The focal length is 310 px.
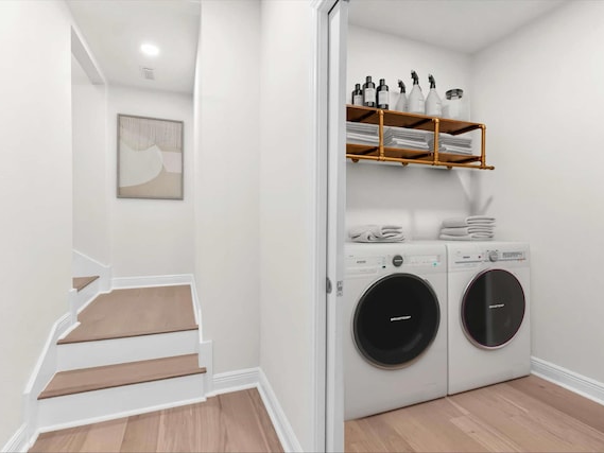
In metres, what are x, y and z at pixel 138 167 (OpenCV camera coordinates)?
(-1.80, -0.65, 3.31)

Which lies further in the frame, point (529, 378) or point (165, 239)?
point (165, 239)

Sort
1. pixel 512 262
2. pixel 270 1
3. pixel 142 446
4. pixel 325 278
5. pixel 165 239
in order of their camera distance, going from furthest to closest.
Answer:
pixel 165 239 > pixel 512 262 > pixel 270 1 > pixel 142 446 > pixel 325 278

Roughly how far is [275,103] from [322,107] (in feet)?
1.88

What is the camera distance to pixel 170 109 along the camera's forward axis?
343cm

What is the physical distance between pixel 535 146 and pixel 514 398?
167cm

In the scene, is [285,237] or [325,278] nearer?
[325,278]

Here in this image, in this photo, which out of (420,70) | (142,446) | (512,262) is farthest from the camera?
(420,70)

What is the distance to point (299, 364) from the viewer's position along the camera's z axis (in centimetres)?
133

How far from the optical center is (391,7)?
2.11 meters

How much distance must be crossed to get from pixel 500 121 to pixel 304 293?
7.23 ft

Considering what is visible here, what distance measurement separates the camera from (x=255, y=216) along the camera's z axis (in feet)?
6.54

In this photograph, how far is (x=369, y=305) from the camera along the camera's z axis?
1.66 meters

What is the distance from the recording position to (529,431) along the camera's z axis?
5.35 ft

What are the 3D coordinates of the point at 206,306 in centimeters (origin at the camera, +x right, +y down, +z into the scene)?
(-60, 50, 191)

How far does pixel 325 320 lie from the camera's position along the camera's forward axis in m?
1.20

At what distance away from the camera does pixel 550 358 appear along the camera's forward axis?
2065 millimetres

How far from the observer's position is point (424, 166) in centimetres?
243

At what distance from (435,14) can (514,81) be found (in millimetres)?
786

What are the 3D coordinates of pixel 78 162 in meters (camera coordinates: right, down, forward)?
(-2.29, -0.65, 3.05)

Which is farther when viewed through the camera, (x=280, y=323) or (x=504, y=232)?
(x=504, y=232)

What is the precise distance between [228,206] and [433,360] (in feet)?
5.06

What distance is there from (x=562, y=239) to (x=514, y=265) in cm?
33
